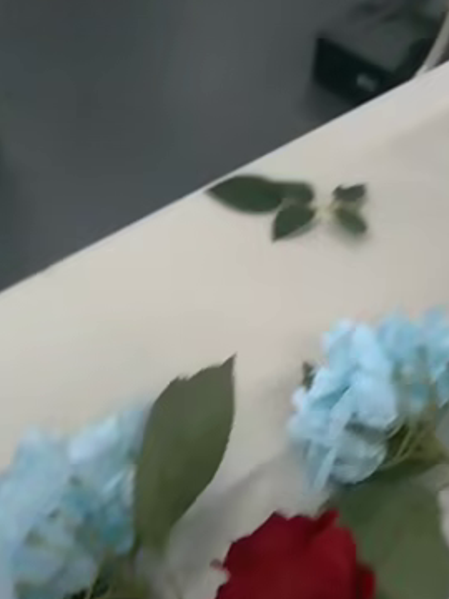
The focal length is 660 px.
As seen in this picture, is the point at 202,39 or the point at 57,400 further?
the point at 202,39

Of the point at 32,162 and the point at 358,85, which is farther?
the point at 358,85

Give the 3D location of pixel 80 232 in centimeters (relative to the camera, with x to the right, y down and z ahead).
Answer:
(-39.9, -18.8, 181.4)

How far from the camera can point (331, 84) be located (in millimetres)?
2449

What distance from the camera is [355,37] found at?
2380 mm

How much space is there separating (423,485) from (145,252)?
0.982 ft

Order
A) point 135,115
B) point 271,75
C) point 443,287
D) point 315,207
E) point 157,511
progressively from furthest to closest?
point 271,75 > point 135,115 > point 315,207 > point 443,287 > point 157,511

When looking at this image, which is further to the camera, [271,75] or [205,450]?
[271,75]

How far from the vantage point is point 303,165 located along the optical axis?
68.9cm

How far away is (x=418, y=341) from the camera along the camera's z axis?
404 millimetres

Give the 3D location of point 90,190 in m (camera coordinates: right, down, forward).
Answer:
(-0.400, -0.327, 1.954)

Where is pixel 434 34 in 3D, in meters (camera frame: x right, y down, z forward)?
(0.778, -0.983, 2.414)

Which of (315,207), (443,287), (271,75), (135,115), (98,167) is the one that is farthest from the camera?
(271,75)

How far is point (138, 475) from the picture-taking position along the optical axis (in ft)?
1.09

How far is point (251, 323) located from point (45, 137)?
5.988 ft

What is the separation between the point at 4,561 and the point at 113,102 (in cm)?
222.4

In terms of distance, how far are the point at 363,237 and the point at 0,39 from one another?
2522mm

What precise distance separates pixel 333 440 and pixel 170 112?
2081 mm

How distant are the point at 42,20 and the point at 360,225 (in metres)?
2.64

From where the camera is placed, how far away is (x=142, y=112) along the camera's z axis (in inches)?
90.50

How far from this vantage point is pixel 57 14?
113.34 inches

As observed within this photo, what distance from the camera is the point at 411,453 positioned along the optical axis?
1.335 feet

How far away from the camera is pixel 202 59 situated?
262.9 cm
